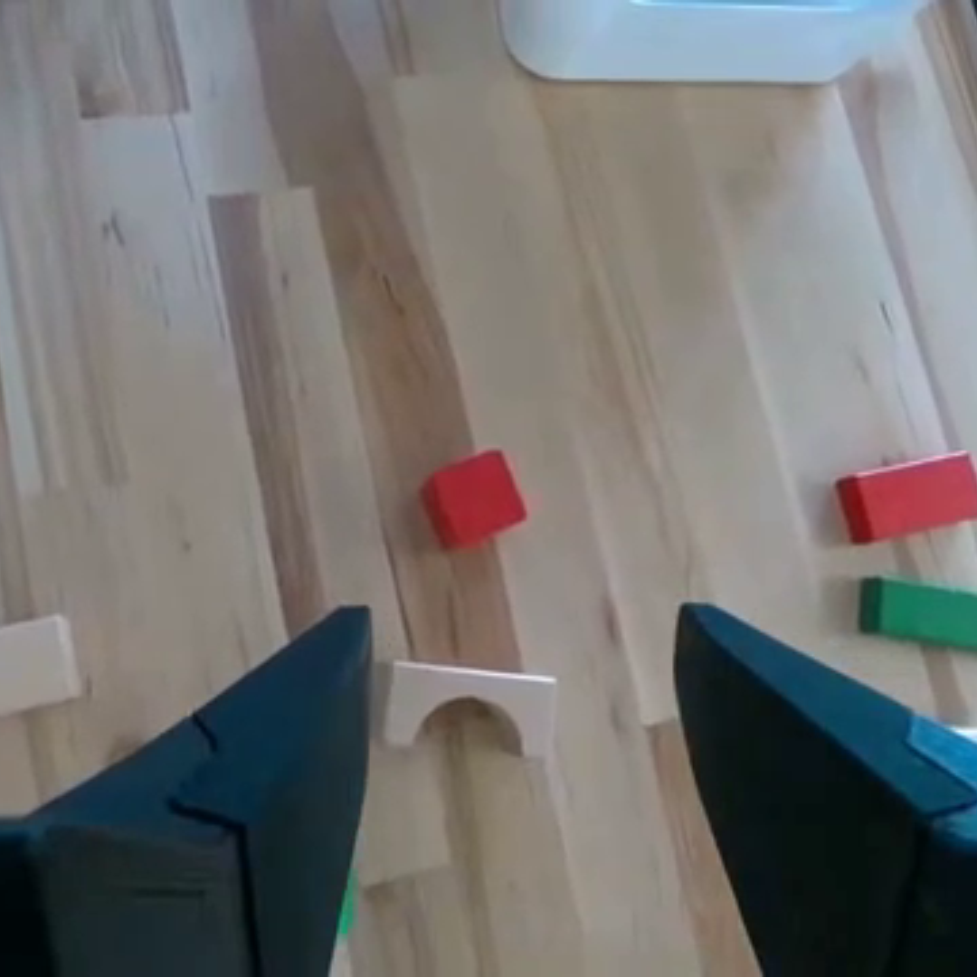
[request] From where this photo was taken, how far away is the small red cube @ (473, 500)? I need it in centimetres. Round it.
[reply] 33 centimetres
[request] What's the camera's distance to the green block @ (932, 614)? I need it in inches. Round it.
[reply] 15 inches
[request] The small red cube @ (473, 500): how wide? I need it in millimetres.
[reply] 34 millimetres
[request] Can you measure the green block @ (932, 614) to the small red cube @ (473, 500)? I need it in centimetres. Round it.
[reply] 21 centimetres
